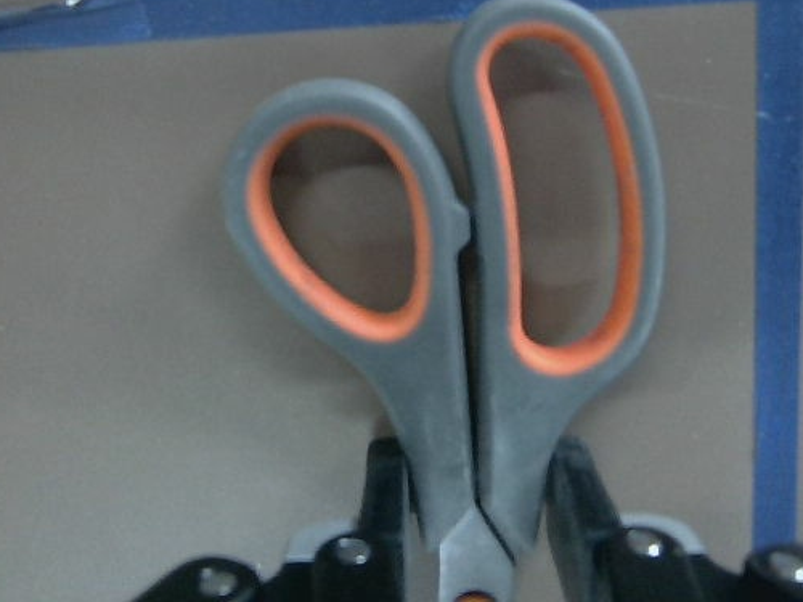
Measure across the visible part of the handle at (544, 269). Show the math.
Real size ≈ 3.6 cm
Opposite edges: (480, 274), (661, 261)
Size in pixels = √((661 − 480)² + (274 − 261)²) = 181 px
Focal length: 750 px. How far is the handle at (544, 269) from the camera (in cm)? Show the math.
Depth = focal length × real size ÷ size in pixels = 750 × 3.6 ÷ 181 = 14.9 cm
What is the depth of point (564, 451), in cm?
14.9
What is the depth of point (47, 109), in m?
0.139
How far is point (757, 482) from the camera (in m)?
0.161
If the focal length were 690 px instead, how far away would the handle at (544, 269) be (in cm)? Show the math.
Depth = focal length × real size ÷ size in pixels = 690 × 3.6 ÷ 181 = 13.7 cm
